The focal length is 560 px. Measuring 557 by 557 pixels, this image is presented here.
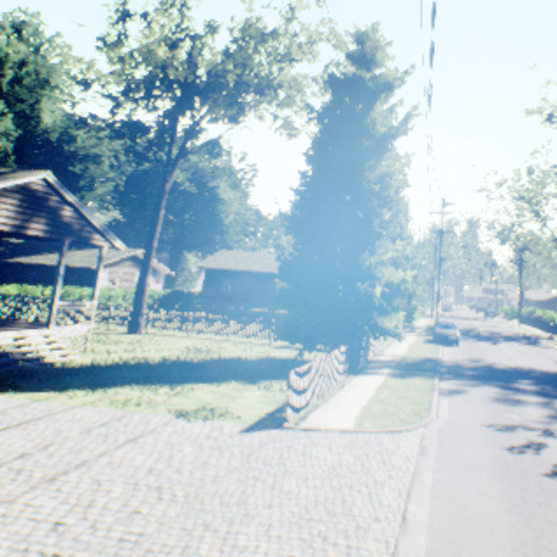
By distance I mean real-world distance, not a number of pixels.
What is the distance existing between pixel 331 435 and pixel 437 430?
301cm

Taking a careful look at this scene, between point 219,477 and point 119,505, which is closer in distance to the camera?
point 119,505

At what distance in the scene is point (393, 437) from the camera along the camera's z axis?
13.9 m

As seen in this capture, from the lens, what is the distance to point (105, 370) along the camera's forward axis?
2167cm

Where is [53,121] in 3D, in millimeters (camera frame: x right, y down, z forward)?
(-19608, -14456, 52994)

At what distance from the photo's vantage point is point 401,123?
25381mm

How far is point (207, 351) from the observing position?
28.2 metres

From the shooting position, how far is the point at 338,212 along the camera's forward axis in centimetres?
2435

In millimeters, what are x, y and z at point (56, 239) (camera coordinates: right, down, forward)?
(-8528, -1835, 24389)

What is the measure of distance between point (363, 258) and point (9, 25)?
43.4 metres

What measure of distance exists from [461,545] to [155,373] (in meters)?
14.9

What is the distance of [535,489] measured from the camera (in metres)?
10.6

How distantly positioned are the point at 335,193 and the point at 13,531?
1773 cm

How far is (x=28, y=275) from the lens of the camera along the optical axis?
62.9 m

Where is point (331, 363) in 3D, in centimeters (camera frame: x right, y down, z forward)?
(196, 273, 1967)

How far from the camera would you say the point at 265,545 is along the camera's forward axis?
26.8ft

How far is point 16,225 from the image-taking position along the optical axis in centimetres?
2144

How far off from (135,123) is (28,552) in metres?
24.9

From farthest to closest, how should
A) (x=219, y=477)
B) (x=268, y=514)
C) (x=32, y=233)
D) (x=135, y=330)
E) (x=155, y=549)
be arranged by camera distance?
(x=135, y=330) > (x=32, y=233) > (x=219, y=477) > (x=268, y=514) > (x=155, y=549)

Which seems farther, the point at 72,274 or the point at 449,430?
the point at 72,274

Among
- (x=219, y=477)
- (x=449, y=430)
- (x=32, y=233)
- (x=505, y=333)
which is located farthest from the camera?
(x=505, y=333)

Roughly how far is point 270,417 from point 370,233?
447 inches

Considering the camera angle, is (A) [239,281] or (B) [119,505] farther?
(A) [239,281]
